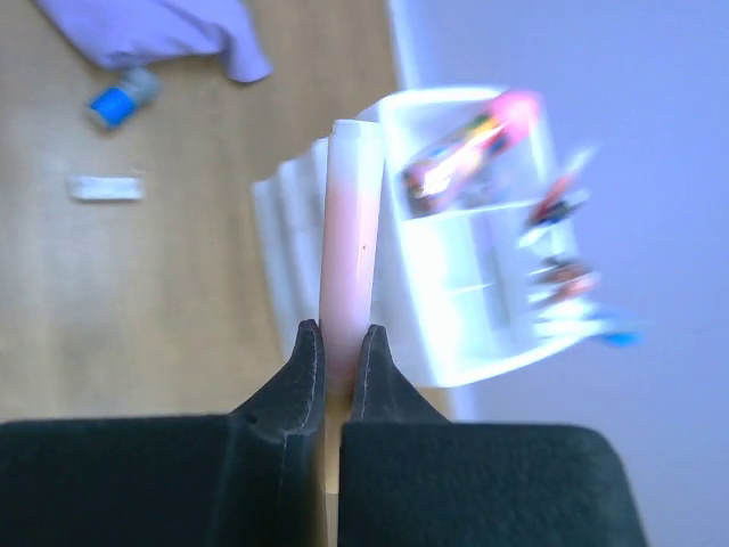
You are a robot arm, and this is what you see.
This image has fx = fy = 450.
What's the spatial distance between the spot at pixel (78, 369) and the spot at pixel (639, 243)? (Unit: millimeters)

approx 585 mm

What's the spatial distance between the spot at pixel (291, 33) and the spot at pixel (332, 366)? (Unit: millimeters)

approx 596 mm

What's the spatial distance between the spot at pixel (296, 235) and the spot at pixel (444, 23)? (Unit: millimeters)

approx 459 mm

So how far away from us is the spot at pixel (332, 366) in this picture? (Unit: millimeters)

Roughly 105 mm.

